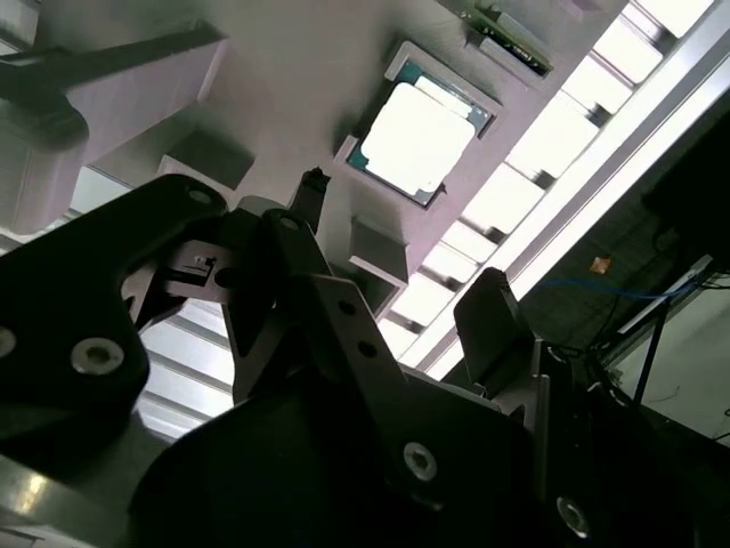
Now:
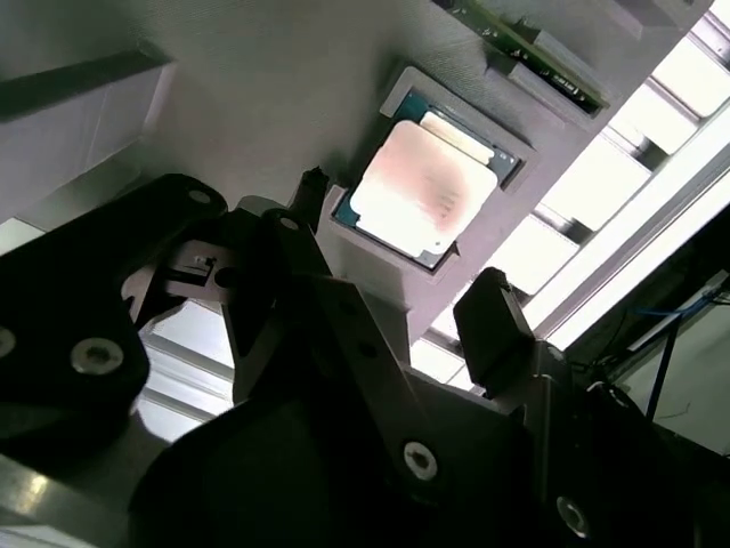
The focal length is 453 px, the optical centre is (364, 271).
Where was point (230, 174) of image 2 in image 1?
[266, 128]
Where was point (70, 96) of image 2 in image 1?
[170, 54]
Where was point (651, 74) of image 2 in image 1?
[593, 48]
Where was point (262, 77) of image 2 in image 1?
[294, 50]
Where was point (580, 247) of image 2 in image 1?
[545, 192]
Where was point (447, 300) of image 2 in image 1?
[438, 236]
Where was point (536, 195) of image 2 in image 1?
[507, 146]
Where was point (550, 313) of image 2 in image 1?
[523, 250]
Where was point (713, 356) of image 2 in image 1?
[701, 340]
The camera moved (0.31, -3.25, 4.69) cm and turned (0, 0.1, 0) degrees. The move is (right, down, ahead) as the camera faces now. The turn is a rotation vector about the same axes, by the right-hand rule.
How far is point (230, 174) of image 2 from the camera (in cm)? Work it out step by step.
In image 1: (266, 128)
Lens distortion: small
Corrected for the turn = (266, 128) rotated by (0, -0.1, 0) degrees = (265, 128)
Parallax in y = 128 − 174 = -46 px
Pixels from centre = 128 − 271 = -143 px
Depth = (focal length × move down − pixels from centre × move ahead) ÷ parallax = (453 × (-3.25) − (-143) × 4.69) ÷ (-46) = (-1472.25 − (-670.67)) ÷ (-46) = -801.58 ÷ (-46) = 17.4 cm
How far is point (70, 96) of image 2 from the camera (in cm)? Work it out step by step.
In image 1: (170, 54)
Lens distortion: small
Corrected for the turn = (170, 54) rotated by (0, -0.1, 0) degrees = (169, 54)
Parallax in x = 169 − 70 = 99 px
Pixels from centre = 169 − 364 = -195 px
Depth = (focal length × move right − pixels from centre × move ahead) ÷ parallax = (453 × 0.31 − (-195) × 4.69) ÷ 99 = (140.43 − (-914.55)) ÷ 99 = 1054.98 ÷ 99 = 10.7 cm
